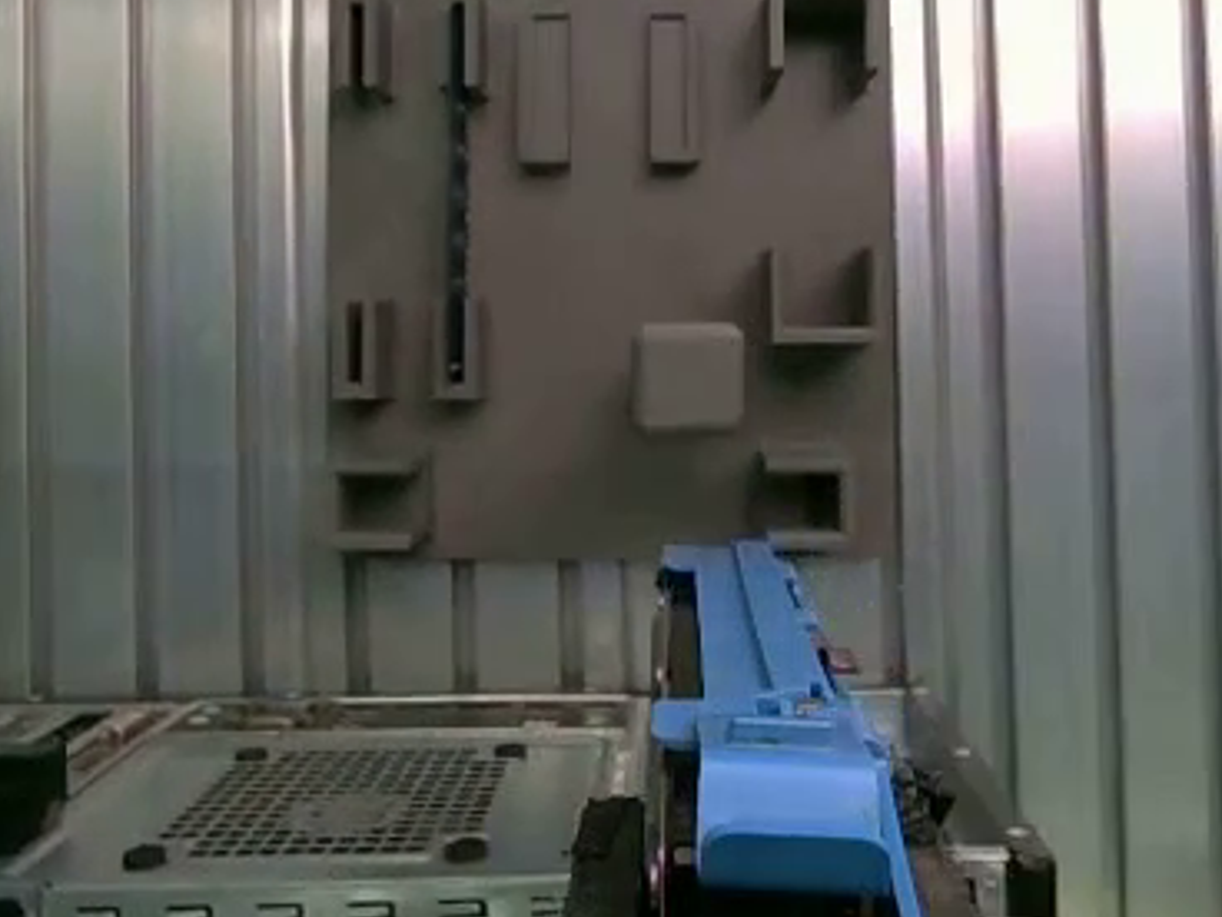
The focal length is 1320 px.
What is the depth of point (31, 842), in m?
0.340
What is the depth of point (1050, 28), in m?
0.492
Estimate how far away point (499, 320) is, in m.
0.479
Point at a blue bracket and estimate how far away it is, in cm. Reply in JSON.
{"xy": [798, 809], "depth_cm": 12.8}
